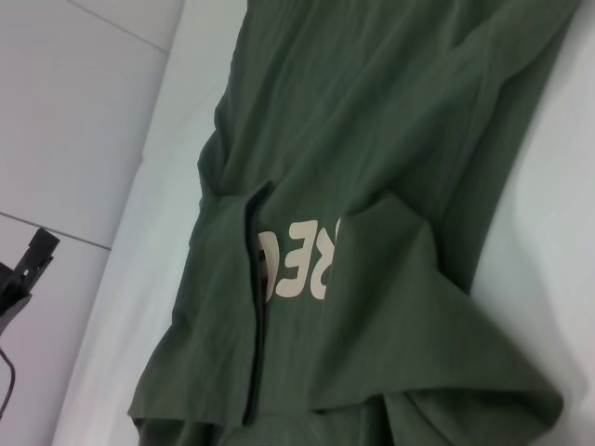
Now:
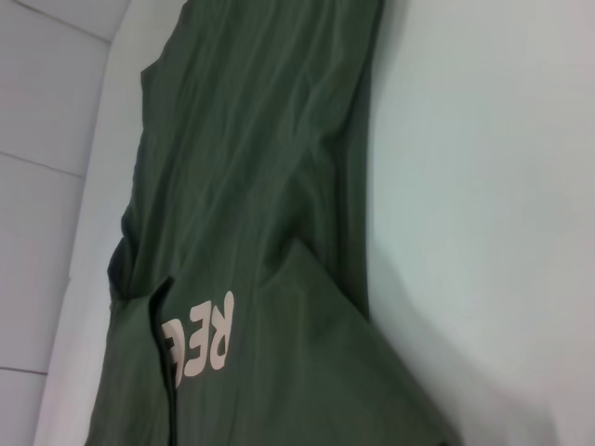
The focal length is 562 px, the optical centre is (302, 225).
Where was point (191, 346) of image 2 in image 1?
[287, 264]
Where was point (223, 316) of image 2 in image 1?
[333, 242]
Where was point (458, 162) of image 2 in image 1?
out of view
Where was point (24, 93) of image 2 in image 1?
out of view
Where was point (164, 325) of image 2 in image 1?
[259, 235]
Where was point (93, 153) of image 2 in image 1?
[182, 32]
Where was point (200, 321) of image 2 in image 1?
[301, 241]
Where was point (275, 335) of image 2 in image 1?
[414, 285]
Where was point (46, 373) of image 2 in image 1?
[109, 249]
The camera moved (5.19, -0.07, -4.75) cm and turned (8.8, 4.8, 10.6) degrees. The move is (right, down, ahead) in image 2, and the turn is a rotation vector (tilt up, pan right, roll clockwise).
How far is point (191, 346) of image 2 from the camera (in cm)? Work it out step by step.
Same point in image 1: (287, 264)
Lens distortion: small
Without the rotation = (287, 264) rotated by (-8.8, -4.8, -10.6) degrees = (255, 359)
Shift in x = 255 − 191 = 64 px
Pixels from centre = 255 − 302 = -47 px
Depth = (focal length × move right − pixels from centre × move ahead) / shift = (562 × 5.19 − (-47) × (-4.75)) / 64 = (2916.78 − 223.25) / 64 = 2693.53 / 64 = 42.1 cm
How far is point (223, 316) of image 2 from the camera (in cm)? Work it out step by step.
Same point in image 1: (333, 242)
Lens distortion: small
Without the rotation = (333, 242) rotated by (-8.8, -4.8, -10.6) degrees = (297, 327)
Shift in x = 297 − 223 = 74 px
Pixels from centre = 297 − 302 = -5 px
Depth = (focal length × move right − pixels from centre × move ahead) / shift = (562 × 5.19 − (-5) × (-4.75)) / 74 = (2916.78 − 23.75) / 74 = 2893.03 / 74 = 39.1 cm
